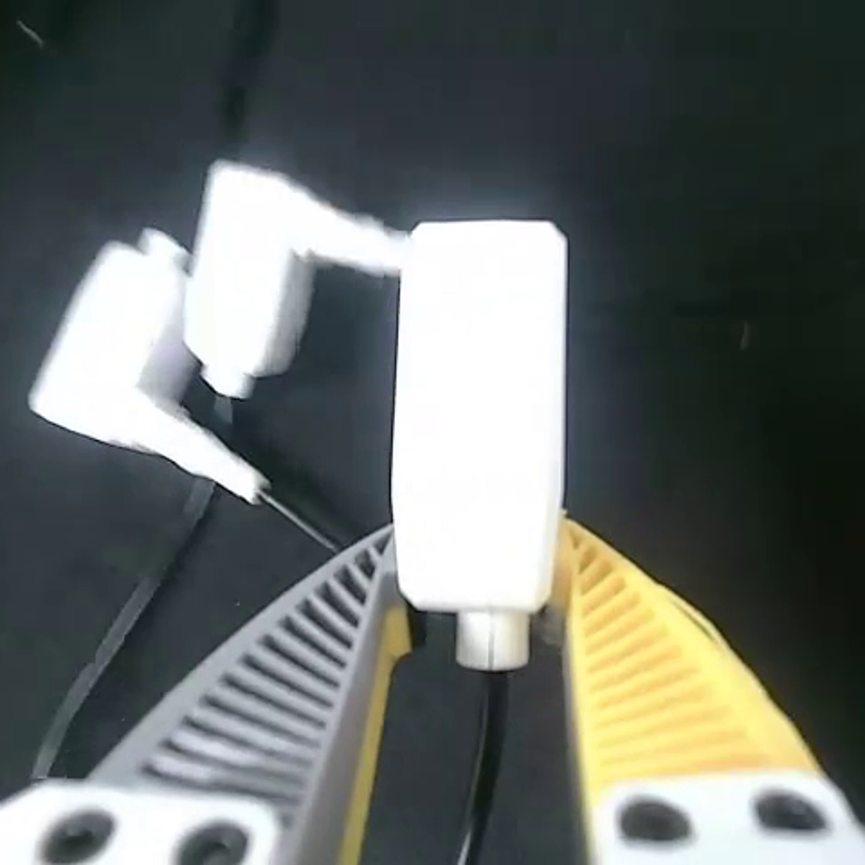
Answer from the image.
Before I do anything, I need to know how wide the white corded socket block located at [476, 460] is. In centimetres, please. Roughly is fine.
2
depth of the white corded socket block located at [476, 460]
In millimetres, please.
107
